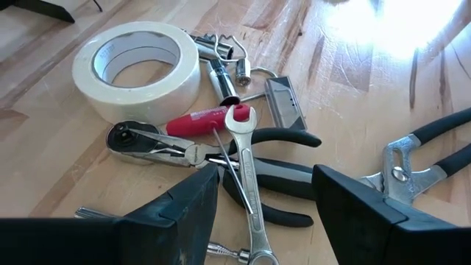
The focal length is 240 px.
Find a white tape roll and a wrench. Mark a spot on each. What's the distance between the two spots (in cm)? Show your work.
White tape roll: at (135, 43), depth ≈ 25.8 cm
Wrench: at (241, 129), depth ≈ 19.4 cm
Offset across the image ≈ 15.0 cm
Depth offset = 25.8 − 19.4 = 6.4 cm
Straight-line distance = √(offset across the image² + depth offset²) = √(15.0² + 6.4²) = 16.3 cm
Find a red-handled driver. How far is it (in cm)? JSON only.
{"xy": [193, 124], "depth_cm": 21.9}
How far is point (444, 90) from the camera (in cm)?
27.7
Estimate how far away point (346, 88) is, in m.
0.273
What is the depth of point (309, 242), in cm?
18.7
